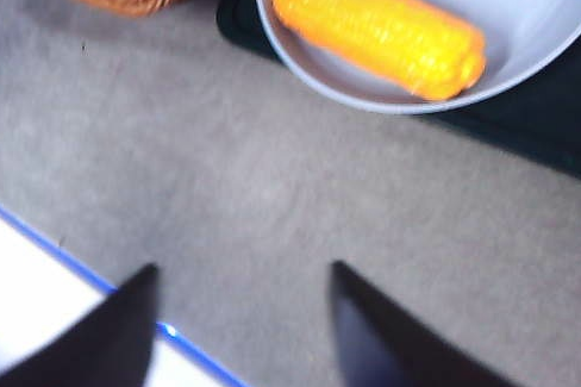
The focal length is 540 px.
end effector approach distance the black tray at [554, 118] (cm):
16.1
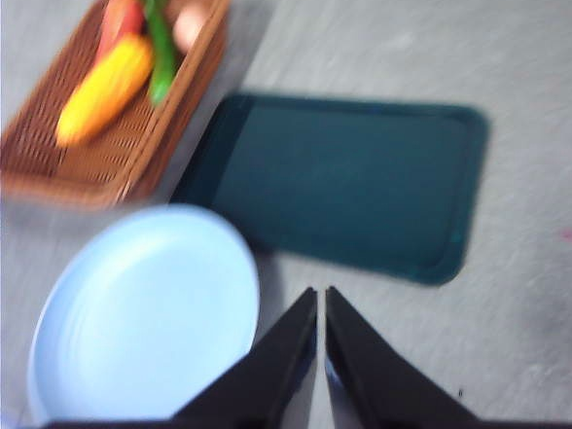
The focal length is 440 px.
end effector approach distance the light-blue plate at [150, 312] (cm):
20.7
